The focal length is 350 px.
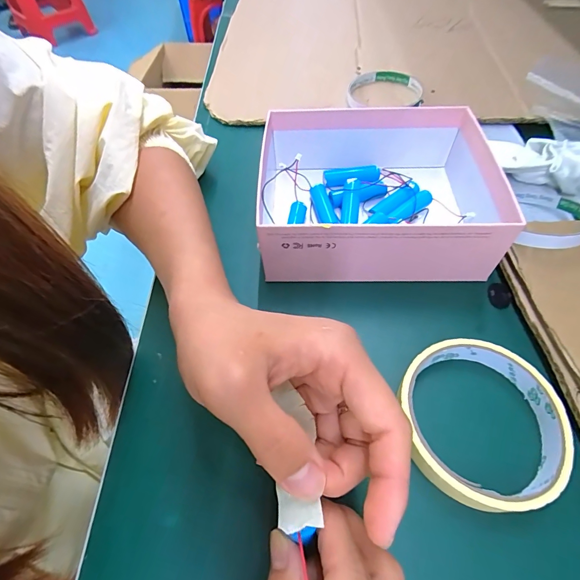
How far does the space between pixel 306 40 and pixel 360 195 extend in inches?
24.27

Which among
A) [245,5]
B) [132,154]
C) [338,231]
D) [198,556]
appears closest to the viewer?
[198,556]

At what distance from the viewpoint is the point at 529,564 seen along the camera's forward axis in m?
0.16

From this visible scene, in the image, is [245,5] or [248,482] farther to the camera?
[245,5]

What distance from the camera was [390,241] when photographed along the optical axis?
0.22 m

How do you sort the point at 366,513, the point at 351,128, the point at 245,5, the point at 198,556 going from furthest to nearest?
the point at 245,5, the point at 351,128, the point at 198,556, the point at 366,513

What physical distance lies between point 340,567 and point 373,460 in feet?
0.13

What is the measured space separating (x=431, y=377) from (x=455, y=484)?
0.242ft

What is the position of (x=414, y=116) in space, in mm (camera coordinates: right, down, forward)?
(104, -145, 293)

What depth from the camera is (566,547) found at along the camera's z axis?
6.46 inches

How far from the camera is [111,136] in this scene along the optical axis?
9.22 inches

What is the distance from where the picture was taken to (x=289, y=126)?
30.3 centimetres

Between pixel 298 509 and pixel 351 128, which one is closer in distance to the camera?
pixel 298 509

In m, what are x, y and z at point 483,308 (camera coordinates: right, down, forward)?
(0.137, 0.013, 0.243)

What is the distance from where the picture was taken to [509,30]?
0.46m

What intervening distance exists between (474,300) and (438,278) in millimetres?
29

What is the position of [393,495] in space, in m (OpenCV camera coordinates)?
(0.036, 0.072, 0.120)

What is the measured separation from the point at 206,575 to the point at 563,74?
23.08 inches

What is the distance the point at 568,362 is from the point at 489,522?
10.3cm

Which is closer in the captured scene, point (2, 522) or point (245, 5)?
point (2, 522)

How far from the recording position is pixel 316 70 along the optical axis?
770 mm

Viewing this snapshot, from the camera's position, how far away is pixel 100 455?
0.31m

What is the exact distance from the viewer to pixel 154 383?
0.22 metres
